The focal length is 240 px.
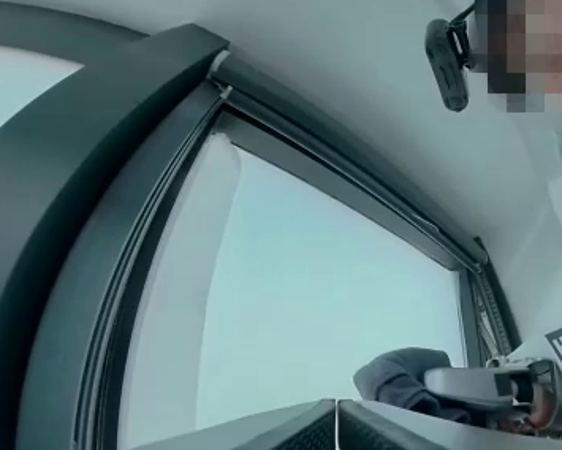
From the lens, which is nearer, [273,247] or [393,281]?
[273,247]

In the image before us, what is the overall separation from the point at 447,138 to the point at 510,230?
0.402 metres

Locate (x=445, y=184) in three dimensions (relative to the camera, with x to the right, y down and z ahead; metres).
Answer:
(0.365, -0.110, 0.472)

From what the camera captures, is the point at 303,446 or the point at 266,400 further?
the point at 266,400

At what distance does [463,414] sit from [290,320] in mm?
254

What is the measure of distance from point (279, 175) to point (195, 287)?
262 millimetres

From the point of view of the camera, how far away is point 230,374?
0.840 feet

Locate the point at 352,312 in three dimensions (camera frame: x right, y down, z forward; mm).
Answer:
(125, 155, 391)

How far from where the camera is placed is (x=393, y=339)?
15.88 inches

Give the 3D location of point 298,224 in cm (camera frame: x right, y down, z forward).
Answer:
(3.0, -0.2, 43.0)

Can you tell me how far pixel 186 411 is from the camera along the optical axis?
8.34 inches

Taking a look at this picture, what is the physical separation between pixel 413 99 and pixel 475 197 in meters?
0.300

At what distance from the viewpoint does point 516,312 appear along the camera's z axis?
0.453 m

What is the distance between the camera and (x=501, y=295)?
1.675 feet

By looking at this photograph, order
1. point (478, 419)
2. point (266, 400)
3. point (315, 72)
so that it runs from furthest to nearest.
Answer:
point (315, 72) → point (266, 400) → point (478, 419)

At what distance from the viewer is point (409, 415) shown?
62mm

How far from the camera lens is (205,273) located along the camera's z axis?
1.002 ft

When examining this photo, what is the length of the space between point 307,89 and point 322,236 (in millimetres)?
260

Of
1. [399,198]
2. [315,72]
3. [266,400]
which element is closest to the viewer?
[266,400]

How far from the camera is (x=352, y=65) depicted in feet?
1.184

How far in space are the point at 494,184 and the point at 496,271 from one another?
333 mm

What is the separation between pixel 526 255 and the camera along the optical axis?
49.6 cm

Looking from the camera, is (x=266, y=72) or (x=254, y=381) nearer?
(x=254, y=381)
